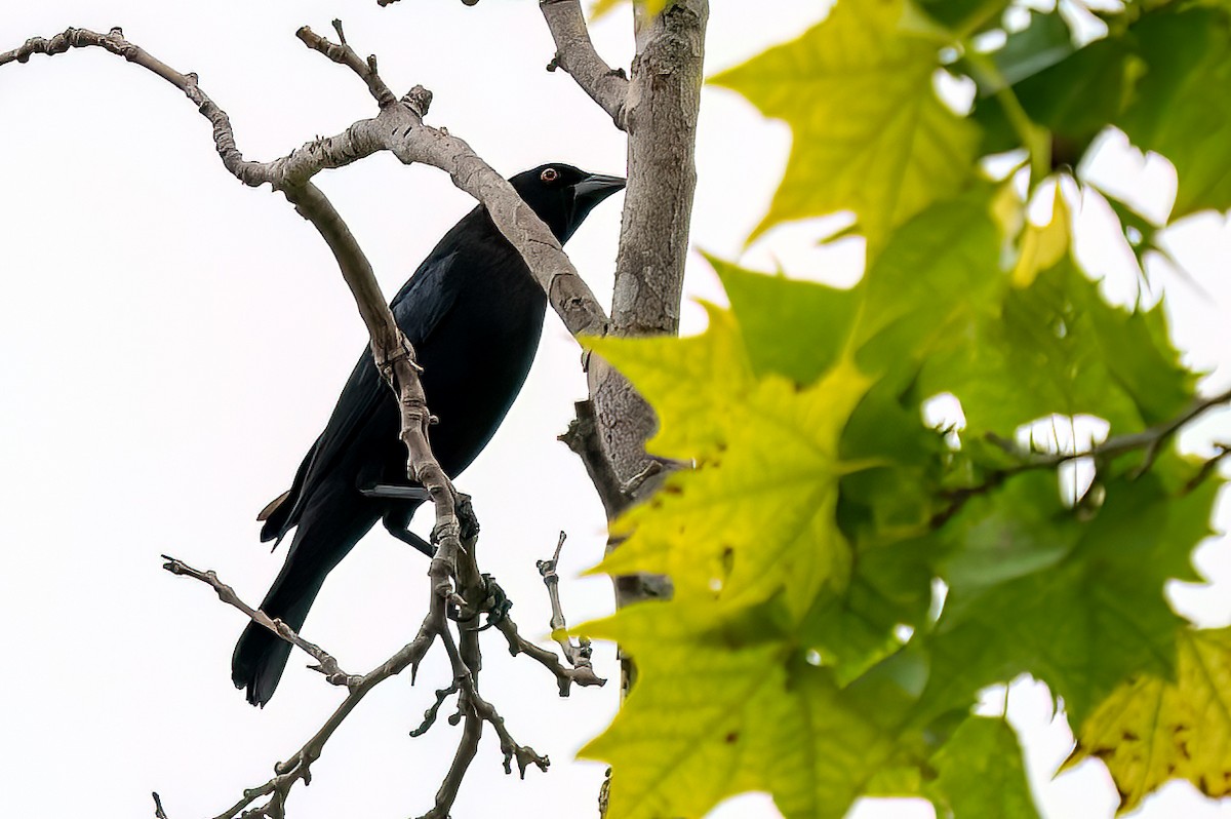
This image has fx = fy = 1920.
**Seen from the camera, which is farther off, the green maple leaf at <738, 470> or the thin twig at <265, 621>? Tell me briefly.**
The thin twig.

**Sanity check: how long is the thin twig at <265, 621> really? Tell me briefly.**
It's about 110 mm long.

